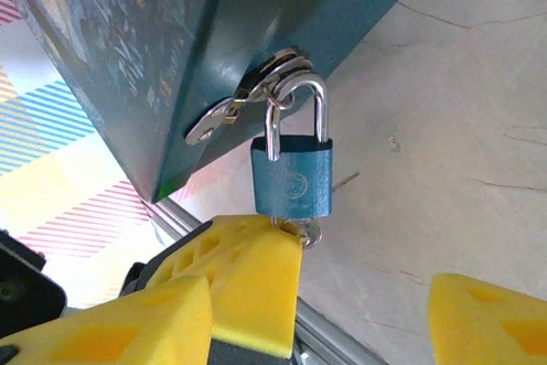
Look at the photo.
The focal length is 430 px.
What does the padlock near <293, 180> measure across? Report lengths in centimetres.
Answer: 2.4
